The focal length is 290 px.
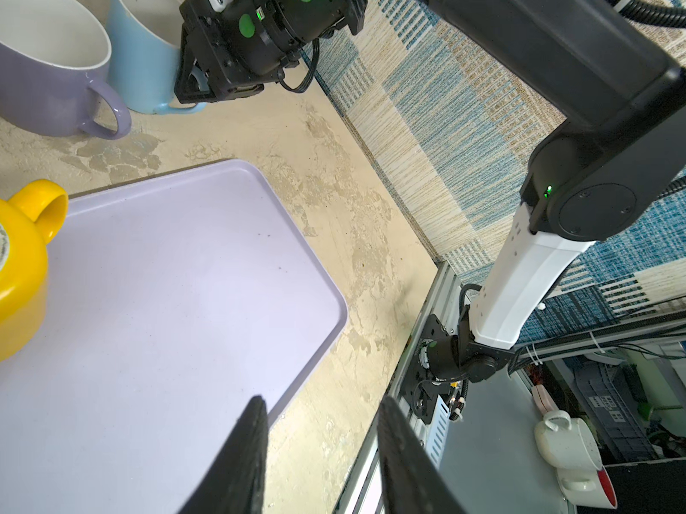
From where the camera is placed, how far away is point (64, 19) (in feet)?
0.80

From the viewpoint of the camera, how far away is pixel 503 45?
210mm

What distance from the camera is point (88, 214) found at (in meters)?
0.26

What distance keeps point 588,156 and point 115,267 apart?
0.43 m

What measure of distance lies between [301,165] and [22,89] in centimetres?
34.5

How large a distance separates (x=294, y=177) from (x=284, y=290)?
0.20 m

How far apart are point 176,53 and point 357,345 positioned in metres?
0.40

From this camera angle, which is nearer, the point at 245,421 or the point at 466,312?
the point at 245,421

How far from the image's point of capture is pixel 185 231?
316 mm

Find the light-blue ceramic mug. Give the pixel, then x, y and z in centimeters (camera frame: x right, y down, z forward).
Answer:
(142, 54), at (-19.6, -18.5, 26.7)

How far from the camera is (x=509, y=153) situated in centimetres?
60.2

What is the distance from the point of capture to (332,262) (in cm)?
46.7

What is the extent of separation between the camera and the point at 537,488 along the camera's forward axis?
62.2 cm

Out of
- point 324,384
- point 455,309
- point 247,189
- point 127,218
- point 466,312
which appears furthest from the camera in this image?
point 455,309

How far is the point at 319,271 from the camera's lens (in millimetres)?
431

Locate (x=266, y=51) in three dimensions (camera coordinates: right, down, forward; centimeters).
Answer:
(-6.7, -16.7, 24.3)

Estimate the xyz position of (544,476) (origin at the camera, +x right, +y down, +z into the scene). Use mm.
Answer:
(438, 446, 660)

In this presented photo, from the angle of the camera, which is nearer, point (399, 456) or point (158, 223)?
point (399, 456)
